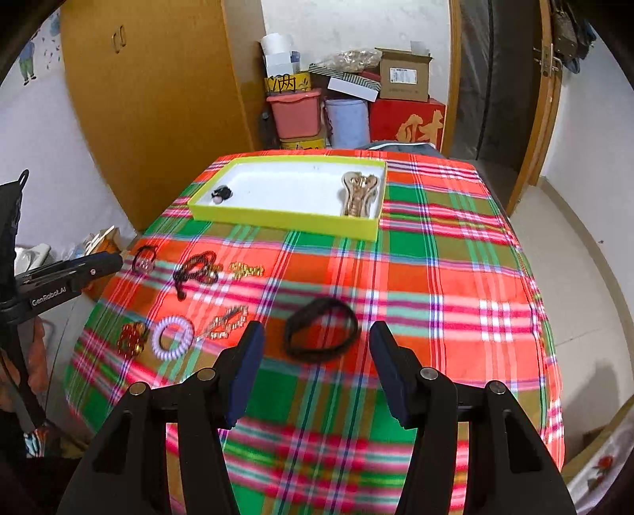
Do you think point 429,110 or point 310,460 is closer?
point 310,460

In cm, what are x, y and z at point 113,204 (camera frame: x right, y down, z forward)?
(-102.8, -31.6, 89.8)

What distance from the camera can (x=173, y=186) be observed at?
0.879m

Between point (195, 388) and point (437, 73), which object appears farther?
point (437, 73)

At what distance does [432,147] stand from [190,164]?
3.293ft

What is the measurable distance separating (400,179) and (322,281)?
9.29 inches

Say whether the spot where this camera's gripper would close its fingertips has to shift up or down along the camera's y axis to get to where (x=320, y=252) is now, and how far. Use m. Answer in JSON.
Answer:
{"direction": "up", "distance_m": 0.051}

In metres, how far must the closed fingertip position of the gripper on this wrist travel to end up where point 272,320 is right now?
0.106

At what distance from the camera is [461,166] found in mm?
382

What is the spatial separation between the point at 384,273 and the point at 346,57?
0.986 m

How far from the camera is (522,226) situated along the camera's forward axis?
981mm

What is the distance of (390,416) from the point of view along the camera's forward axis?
0.513 feet

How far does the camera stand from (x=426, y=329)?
20.2 centimetres

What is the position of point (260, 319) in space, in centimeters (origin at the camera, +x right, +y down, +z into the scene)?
(-5.2, 5.1, 22.7)

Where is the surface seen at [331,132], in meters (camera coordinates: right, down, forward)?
(0.075, -0.615, 1.007)

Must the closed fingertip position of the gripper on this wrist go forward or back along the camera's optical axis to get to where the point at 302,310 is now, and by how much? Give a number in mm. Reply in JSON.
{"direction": "forward", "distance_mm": 99}

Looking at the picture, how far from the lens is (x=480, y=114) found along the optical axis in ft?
3.805

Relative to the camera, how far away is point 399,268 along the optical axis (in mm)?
249

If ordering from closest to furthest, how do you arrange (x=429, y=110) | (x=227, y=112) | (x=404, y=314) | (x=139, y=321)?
(x=404, y=314), (x=139, y=321), (x=227, y=112), (x=429, y=110)

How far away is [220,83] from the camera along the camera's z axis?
0.578 m

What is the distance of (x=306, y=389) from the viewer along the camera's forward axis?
0.593 feet

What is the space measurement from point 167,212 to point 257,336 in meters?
0.391

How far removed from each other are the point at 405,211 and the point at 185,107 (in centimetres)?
80.2

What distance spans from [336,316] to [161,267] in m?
0.244

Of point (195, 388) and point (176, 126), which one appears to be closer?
point (195, 388)

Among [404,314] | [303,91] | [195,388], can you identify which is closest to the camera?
[195,388]

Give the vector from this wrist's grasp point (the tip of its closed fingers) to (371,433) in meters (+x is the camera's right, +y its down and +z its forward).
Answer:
(0.042, 0.091, 0.020)
